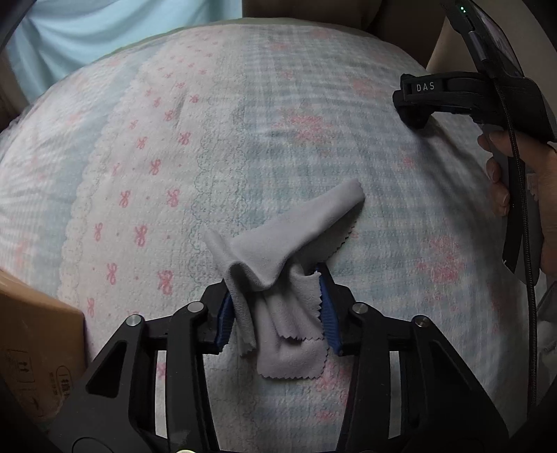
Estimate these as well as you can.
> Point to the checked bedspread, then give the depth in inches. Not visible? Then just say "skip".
<244, 139>, 6.5 inches
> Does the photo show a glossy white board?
no
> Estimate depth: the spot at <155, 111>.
roughly 7.2 inches
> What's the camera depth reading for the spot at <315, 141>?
roughly 6.5 inches
